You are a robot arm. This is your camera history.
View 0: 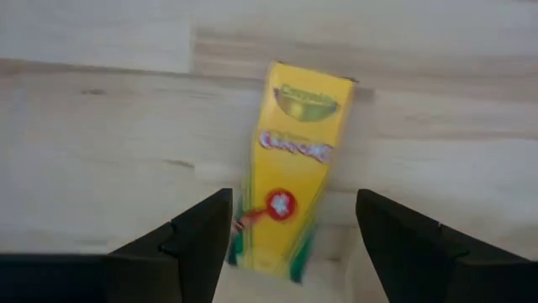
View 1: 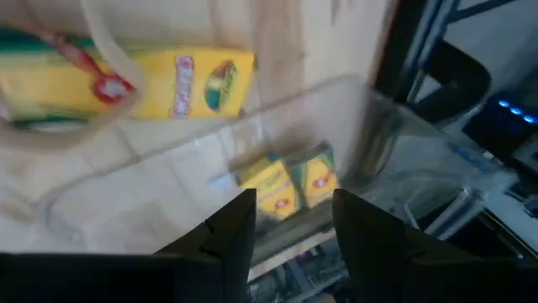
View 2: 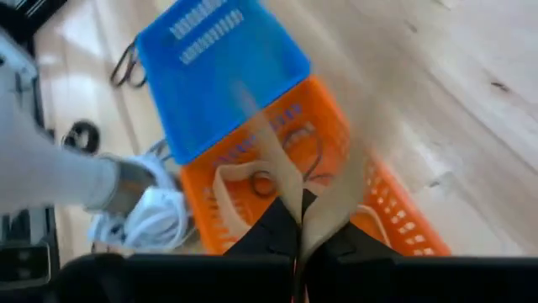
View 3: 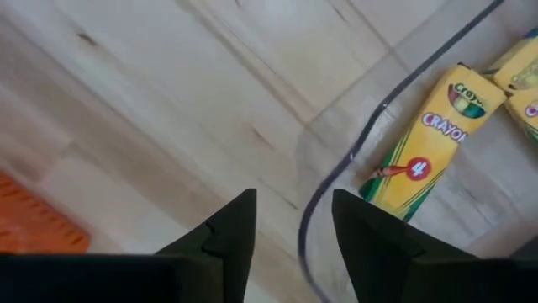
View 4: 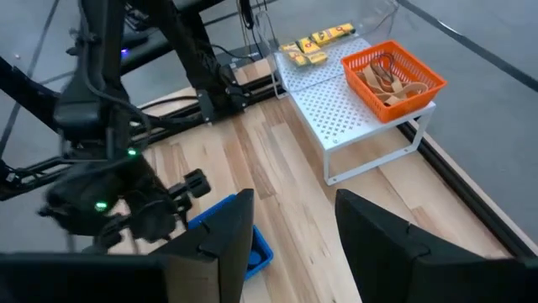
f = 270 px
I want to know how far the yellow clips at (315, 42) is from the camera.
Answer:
25.7 in
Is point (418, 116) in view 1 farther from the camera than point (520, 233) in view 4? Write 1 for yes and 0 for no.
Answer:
0
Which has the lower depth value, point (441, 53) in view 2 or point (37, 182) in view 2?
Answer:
point (37, 182) in view 2
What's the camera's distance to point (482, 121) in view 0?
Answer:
5.0 in
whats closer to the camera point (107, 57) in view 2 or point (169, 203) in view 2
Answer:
point (169, 203) in view 2
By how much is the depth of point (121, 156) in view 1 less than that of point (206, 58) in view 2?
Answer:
5.3 in
